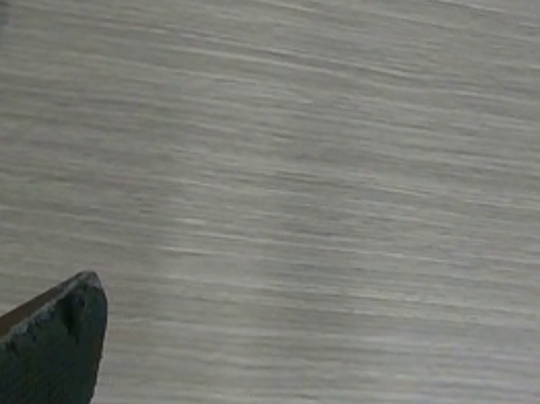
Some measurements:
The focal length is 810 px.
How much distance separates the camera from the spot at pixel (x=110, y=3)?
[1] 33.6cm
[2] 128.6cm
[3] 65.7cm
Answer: 1
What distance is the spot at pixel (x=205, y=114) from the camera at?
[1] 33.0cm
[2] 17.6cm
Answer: 1
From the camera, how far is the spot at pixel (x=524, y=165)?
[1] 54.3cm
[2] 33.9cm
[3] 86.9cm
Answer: 2
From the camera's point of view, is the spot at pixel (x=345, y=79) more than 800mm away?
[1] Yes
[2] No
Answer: 2
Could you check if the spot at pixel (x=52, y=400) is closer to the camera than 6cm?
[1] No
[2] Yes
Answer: 1
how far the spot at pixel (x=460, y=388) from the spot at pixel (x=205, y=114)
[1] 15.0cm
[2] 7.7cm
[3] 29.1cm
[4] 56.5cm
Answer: 1
